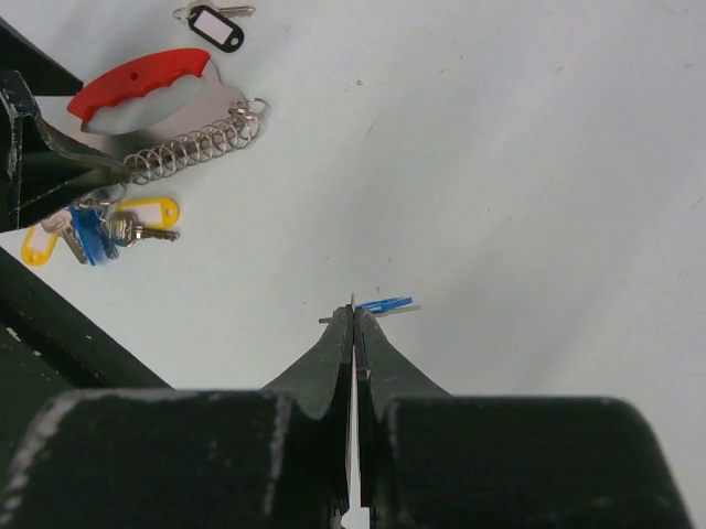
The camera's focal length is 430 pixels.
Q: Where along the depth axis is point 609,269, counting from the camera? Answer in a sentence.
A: The z-distance from the camera to point 609,269 is 261 millimetres.
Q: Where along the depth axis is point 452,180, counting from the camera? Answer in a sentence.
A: The z-distance from the camera to point 452,180 is 281 millimetres.
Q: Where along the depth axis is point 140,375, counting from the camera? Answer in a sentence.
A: The z-distance from the camera to point 140,375 is 305 millimetres.
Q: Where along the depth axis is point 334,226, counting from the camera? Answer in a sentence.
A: The z-distance from the camera to point 334,226 is 290 millimetres.
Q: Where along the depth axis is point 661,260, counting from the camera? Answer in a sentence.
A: The z-distance from the camera to point 661,260 is 257 millimetres.
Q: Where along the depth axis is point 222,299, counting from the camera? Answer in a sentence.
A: The z-distance from the camera to point 222,299 is 296 millimetres.
